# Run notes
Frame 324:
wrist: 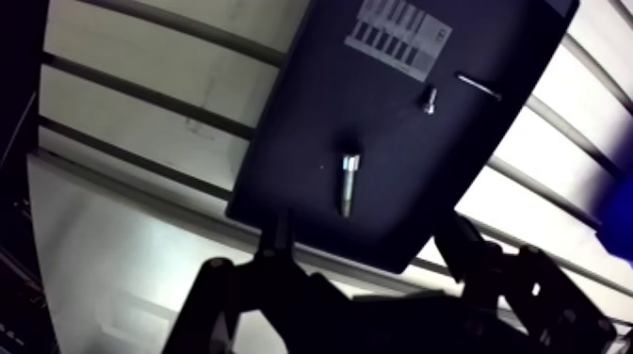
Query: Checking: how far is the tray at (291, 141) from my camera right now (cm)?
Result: 21.3
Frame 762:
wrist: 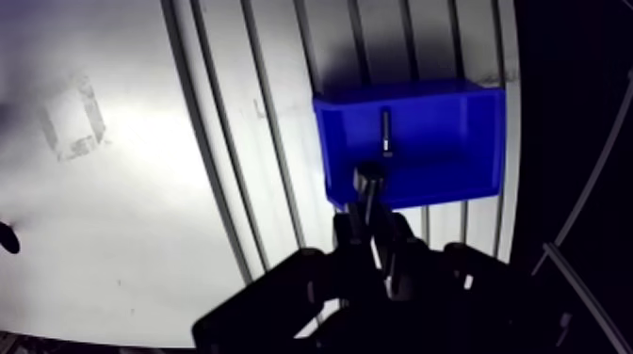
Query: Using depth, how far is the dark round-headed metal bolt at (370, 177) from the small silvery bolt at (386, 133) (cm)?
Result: 20.2
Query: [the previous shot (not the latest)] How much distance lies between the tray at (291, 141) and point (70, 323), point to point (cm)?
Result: 34.2
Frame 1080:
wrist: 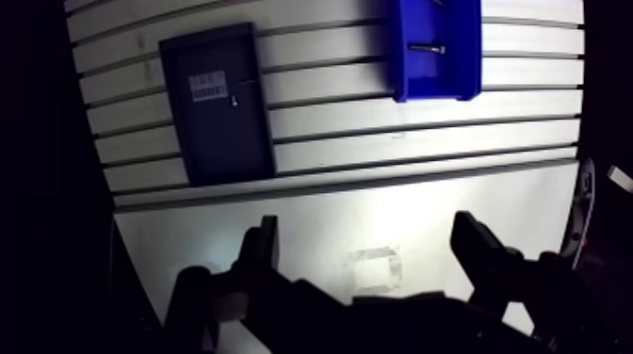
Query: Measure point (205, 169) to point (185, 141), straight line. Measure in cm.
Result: 5.0
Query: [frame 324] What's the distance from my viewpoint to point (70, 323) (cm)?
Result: 33.0
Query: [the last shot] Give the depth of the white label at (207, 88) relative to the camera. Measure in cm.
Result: 46.3
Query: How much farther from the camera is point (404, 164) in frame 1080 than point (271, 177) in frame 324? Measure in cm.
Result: 28.5
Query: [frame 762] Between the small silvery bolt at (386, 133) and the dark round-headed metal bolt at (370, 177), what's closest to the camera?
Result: dark round-headed metal bolt
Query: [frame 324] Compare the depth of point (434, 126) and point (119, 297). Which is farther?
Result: point (119, 297)
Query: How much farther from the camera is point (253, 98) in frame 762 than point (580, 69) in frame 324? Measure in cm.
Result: 17.3
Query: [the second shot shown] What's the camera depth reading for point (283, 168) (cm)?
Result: 39.3
